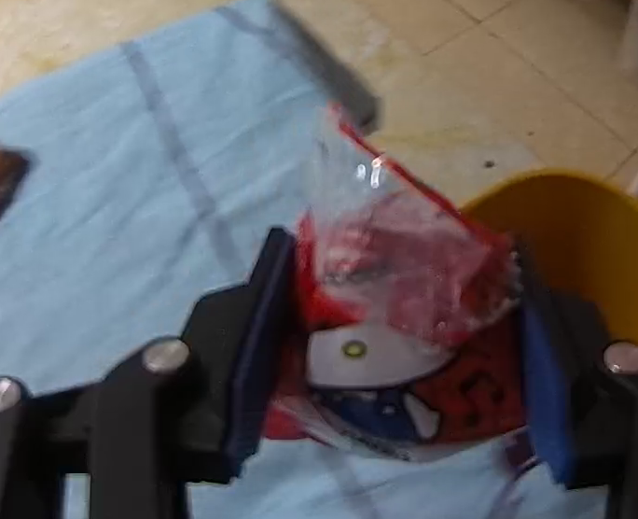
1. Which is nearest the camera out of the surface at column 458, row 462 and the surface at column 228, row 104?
The surface at column 458, row 462
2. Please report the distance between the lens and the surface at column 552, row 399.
7.6cm
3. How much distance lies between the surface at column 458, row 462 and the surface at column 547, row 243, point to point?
27.3cm
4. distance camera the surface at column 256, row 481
19.8cm
